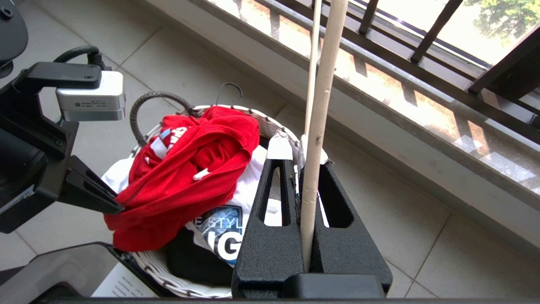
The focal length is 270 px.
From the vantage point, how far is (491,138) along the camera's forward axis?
1.849ft

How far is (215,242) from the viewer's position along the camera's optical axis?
0.449 m

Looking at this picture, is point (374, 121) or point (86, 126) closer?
point (374, 121)

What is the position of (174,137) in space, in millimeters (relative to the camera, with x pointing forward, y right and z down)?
(443, -157, -22)

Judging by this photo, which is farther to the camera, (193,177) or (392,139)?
(392,139)

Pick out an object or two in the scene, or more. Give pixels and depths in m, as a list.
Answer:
- red T-shirt (186,177): 0.433 m
- laundry basket (177,283): 0.455 m
- white printed shirt (224,236): 0.454 m

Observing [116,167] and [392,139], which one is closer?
[116,167]

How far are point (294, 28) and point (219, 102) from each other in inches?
14.83

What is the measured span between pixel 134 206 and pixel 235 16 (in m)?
0.532

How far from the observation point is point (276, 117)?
91.2 cm

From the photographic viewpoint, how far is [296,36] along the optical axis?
677mm

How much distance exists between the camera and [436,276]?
72.6cm

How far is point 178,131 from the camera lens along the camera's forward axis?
446mm

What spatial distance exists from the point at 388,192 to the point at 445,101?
31.9 centimetres

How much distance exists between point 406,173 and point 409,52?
360mm

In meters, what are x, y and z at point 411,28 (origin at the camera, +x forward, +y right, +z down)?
(0.594, 0.305, -0.266)

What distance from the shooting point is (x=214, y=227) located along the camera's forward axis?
45.8 cm

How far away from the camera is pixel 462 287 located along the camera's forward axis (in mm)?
713
